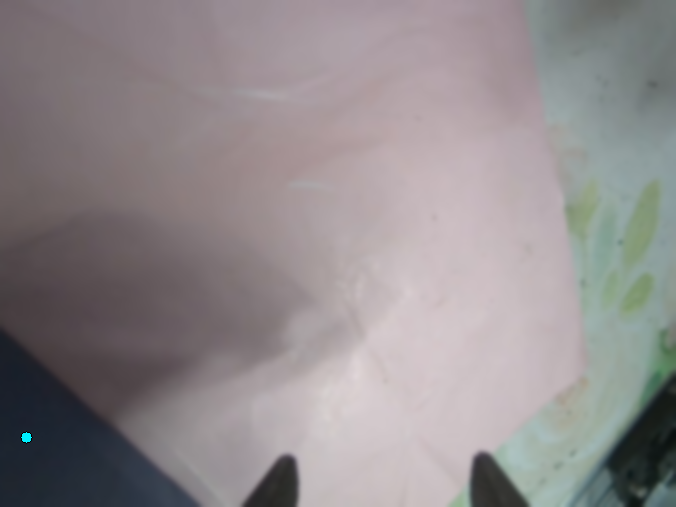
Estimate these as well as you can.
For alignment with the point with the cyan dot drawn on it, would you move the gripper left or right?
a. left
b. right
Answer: a.
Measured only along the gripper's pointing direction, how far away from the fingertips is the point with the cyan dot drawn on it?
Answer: 1.1 centimetres
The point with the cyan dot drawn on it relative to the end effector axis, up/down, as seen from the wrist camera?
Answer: 0.4 centimetres up
